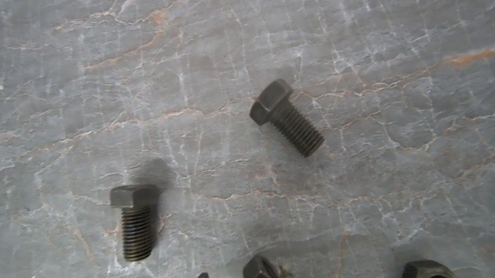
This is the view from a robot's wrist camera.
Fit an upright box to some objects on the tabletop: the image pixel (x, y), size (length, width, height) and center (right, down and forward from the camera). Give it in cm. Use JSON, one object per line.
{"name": "black hex bolt", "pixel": [273, 105], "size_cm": [3.8, 2.2, 2.4], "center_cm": [2.3, -0.7, 11.9]}
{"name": "black hex bolt", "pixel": [136, 202], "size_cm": [3.9, 2.1, 2.4], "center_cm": [-6.3, 4.7, 11.9]}

